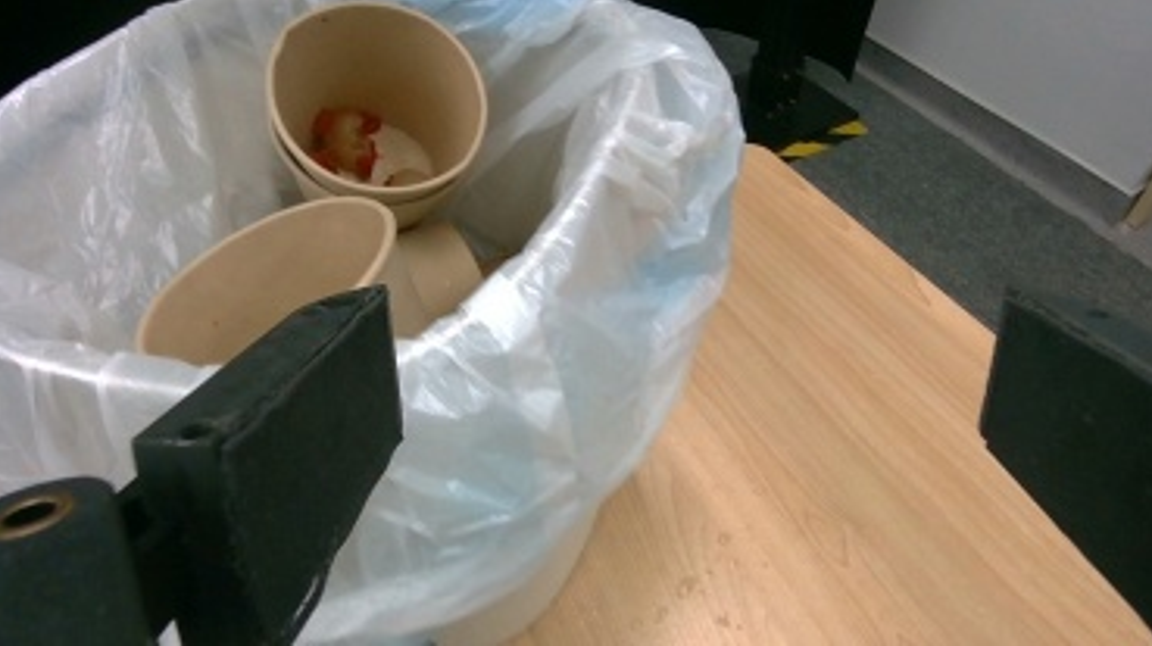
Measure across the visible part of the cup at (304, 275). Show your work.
True span ≈ 6.8 cm
Edge pixels: (156, 297), (400, 262)
Span in pixels = √((400 − 156)² + (297 − 262)²) = 246 px
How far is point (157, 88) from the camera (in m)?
0.240
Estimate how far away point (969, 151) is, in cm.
156.9
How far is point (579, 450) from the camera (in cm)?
16.8
